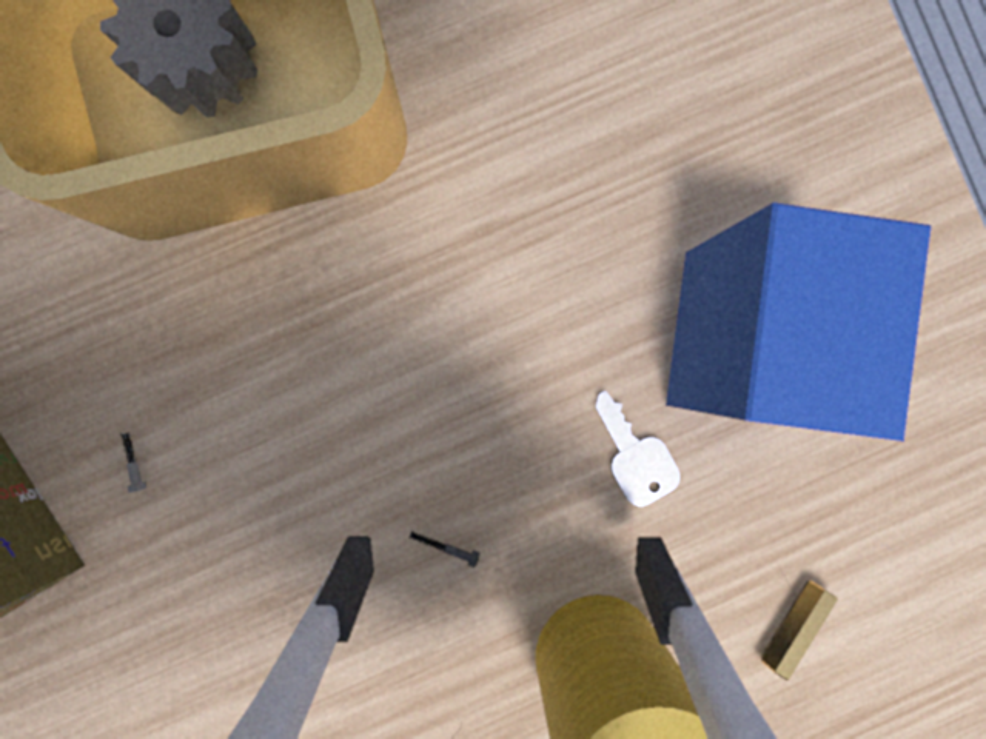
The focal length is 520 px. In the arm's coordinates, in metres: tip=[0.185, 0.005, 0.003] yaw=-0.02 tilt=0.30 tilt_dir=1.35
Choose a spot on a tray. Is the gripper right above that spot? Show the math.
Tray: pixel (208, 177)
Where the gripper would land: (500, 532)
Error right in the picture ≈ -0.074 m
Error up in the picture ≈ 0.102 m
Picture right, in the arm's axes = (cos(yaw), sin(yaw)) = (cos(-0.02), sin(-0.02)) = (1.000, -0.020)
Picture up, in the arm's axes = (-sin(yaw), cos(yaw)) = (0.020, 1.000)
Move = error right · picture right + error up · picture up = -0.074 · (1.000, -0.020) + 0.102 · (0.020, 1.000) = (-0.072, 0.103) m
New position = tip + move = (0.185, 0.005) + (-0.072, 0.103) = (0.113, 0.108) m
Length of the move = √((-0.072)² + 0.103²) = 0.126 m
Lined up (within 0.02 m)? 0.126 ≥ 0.02, so no
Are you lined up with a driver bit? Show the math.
Driver bit: pixel (798, 630)
Where the gripper would land: (500, 532)
Error right in the picture ≈ 0.092 m
Error up in the picture ≈ -0.029 m
Picture right, in the arm's axes = (cos(yaw), sin(yaw)) = (cos(-0.02), sin(-0.02)) = (1.000, -0.020)
Picture up, in the arm's axes = (-sin(yaw), cos(yaw)) = (0.020, 1.000)
Move = error right · picture right + error up · picture up = 0.092 · (1.000, -0.020) + (-0.029) · (0.020, 1.000) = (0.091, -0.031) m
New position = tip + move = (0.185, 0.005) + (0.091, -0.031) = (0.276, -0.026) m
Length of the move = √(0.091² + (-0.031)²) = 0.096 m
Lined up (within 0.02 m)? 0.096 ≥ 0.02, so no
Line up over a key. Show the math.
Key: pixel (637, 458)
Where the gripper would land: (500, 532)
Error right in the picture ≈ 0.044 m
Error up in the picture ≈ 0.024 m
Picture right, in the arm's axes = (cos(yaw), sin(yaw)) = (cos(-0.02), sin(-0.02)) = (1.000, -0.020)
Picture up, in the arm's axes = (-sin(yaw), cos(yaw)) = (0.020, 1.000)
Move = error right · picture right + error up · picture up = 0.044 · (1.000, -0.020) + 0.024 · (0.020, 1.000) = (0.044, 0.023) m
New position = tip + move = (0.185, 0.005) + (0.044, 0.023) = (0.229, 0.028) m
Length of the move = √(0.044² + 0.023²) = 0.050 m
Already lined up (within 0.02 m)? 0.050 ≥ 0.02, so no
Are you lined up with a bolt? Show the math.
Bolt: pixel (449, 548)
Where the gripper would land: (500, 532)
Error right in the picture ≈ -0.016 m
Error up in the picture ≈ -0.003 m
Picture right, in the arm's axes = (cos(yaw), sin(yaw)) = (cos(-0.02), sin(-0.02)) = (1.000, -0.020)
Picture up, in the arm's axes = (-sin(yaw), cos(yaw)) = (0.020, 1.000)
Move = error right · picture right + error up · picture up = -0.016 · (1.000, -0.020) + (-0.003) · (0.020, 1.000) = (-0.016, -0.003) m
New position = tip + move = (0.185, 0.005) + (-0.016, -0.003) = (0.169, 0.002) m
Length of the move = √((-0.016)² + (-0.003)²) = 0.016 m
Lined up (within 0.02 m)? 0.016 < 0.02, so yes
